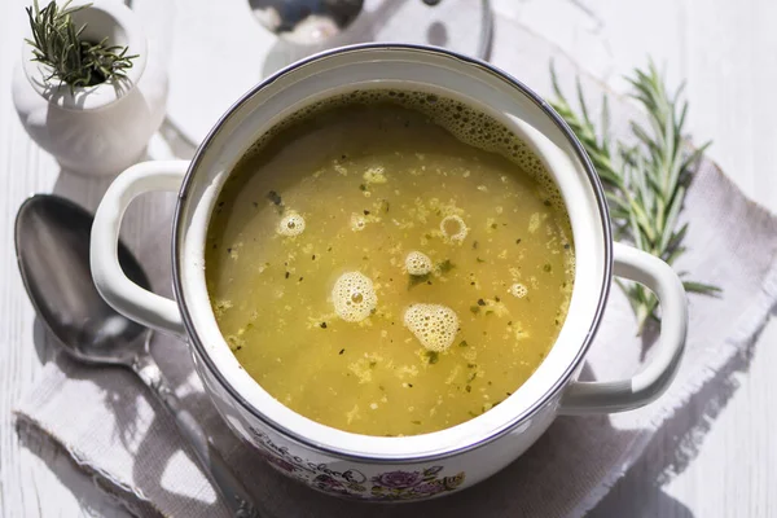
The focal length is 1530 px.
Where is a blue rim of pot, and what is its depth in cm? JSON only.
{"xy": [514, 420], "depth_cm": 60.4}
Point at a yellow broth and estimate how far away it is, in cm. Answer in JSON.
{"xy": [374, 235], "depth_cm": 65.5}
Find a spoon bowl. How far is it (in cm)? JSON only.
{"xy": [74, 282], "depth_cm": 73.6}
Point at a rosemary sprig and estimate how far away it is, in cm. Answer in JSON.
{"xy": [641, 175], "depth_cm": 74.2}
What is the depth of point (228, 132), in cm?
64.1
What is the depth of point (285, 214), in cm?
65.4
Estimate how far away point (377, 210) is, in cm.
65.8
